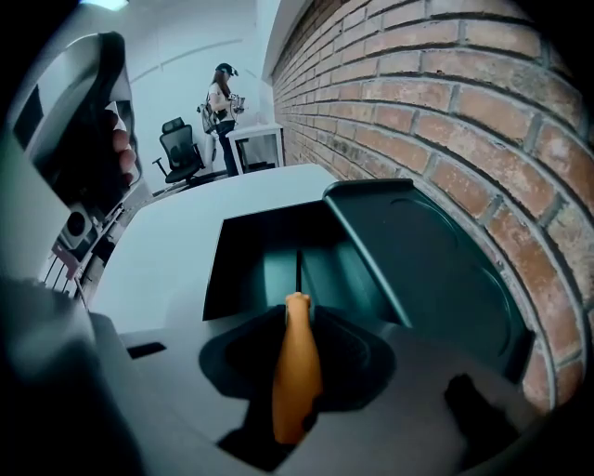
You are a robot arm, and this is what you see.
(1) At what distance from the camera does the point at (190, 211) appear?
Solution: 275 millimetres or so.
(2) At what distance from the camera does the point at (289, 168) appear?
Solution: 394 millimetres or so.
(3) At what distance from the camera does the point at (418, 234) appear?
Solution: 109 millimetres or so.
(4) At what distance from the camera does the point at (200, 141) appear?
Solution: 1665 millimetres or so.
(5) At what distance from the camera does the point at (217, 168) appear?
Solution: 2191 millimetres or so.
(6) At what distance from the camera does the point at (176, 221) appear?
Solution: 254 millimetres or so.
